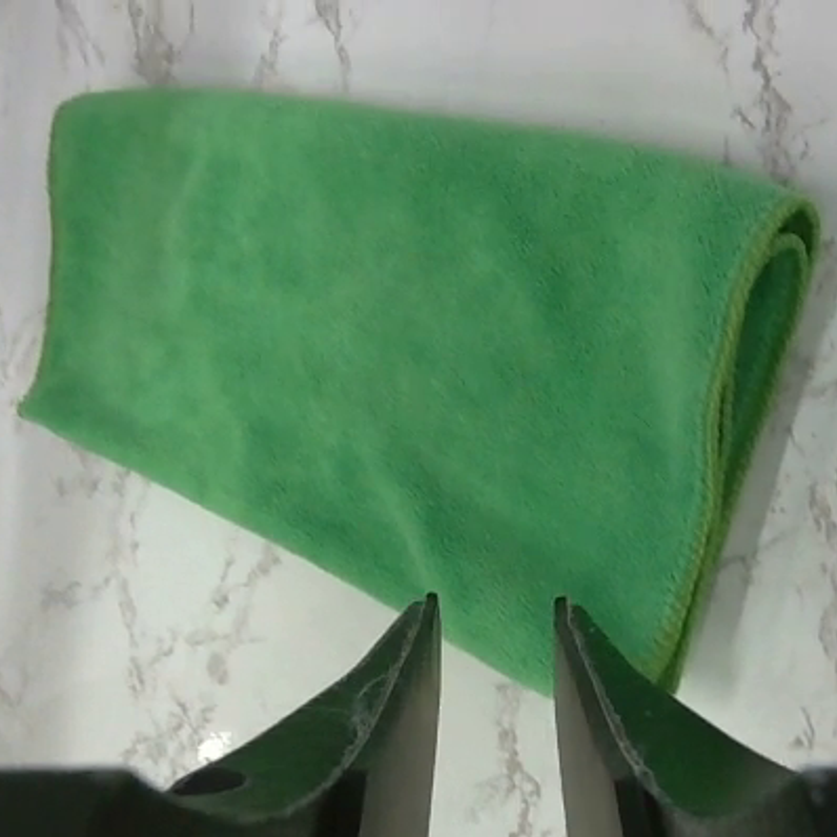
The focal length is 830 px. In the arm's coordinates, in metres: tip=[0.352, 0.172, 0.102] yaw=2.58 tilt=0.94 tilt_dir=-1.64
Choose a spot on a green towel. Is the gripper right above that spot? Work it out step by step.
Green towel: pixel (459, 356)
Where the gripper would land: (655, 570)
Offset right in the image ≈ -0.064 m
Offset up in the image ≈ 0.059 m
Image right, in the arm's axes = (cos(yaw), sin(yaw)) = (cos(2.58), sin(2.58)) = (-0.846, 0.533)
Image up, in the arm's axes = (-sin(yaw), cos(yaw)) = (-0.533, -0.846)
Move = offset right × image right + offset up × image up = -0.064 × (-0.846, 0.533) + 0.059 × (-0.533, -0.846) = (0.023, -0.084) m
Goal = tip + move = (0.352, 0.172) + (0.023, -0.084) = (0.375, 0.088) m
Distance to move = √(0.023² + (-0.084)²) = 0.087 m
Lined up (within 0.02 m)? 0.087 ≥ 0.02, so no
